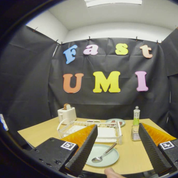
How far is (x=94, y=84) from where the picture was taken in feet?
3.53

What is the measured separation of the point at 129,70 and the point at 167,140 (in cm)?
108.6

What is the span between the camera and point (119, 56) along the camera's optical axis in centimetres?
103.4

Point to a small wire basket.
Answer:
[135, 133]

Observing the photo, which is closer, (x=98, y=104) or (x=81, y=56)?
(x=98, y=104)

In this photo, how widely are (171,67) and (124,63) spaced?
2.232 ft

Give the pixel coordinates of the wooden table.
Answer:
(131, 154)

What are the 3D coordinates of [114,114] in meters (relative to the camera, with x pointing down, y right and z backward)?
(0.368, 0.306, -0.951)

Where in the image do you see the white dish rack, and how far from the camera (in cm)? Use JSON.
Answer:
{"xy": [106, 132], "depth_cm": 54.4}

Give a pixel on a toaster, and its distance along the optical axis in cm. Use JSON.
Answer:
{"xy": [67, 113], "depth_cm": 75.3}

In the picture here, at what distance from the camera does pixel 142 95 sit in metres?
0.88

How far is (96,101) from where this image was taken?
1039mm

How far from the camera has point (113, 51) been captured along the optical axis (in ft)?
3.48

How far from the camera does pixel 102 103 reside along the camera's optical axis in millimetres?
1017

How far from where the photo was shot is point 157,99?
0.79 metres

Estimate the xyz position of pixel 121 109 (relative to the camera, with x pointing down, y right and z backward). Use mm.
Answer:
(292, 389, -935)

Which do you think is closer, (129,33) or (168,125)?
(168,125)

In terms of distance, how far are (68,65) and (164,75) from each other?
1.41 m

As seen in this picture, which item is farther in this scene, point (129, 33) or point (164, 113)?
point (129, 33)

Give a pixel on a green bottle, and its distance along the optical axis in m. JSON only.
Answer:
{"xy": [136, 115], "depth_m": 0.624}

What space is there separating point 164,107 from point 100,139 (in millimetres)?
965

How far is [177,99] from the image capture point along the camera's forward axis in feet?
1.75

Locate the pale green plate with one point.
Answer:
[105, 158]
